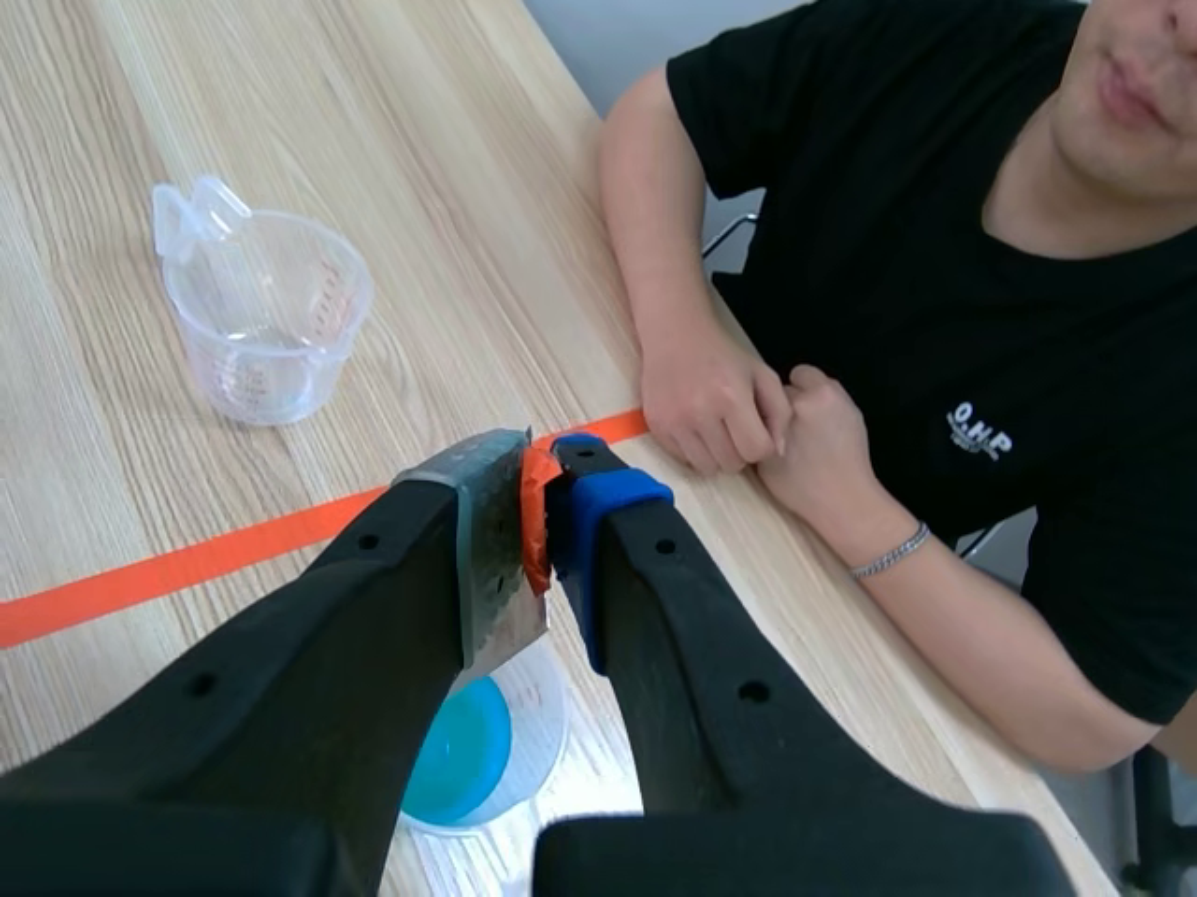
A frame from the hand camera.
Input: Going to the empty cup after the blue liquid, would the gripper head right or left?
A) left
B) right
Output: A
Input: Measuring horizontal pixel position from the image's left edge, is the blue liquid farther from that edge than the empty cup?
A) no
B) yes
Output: B
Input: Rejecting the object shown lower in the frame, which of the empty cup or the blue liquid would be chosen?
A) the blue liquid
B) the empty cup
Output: B
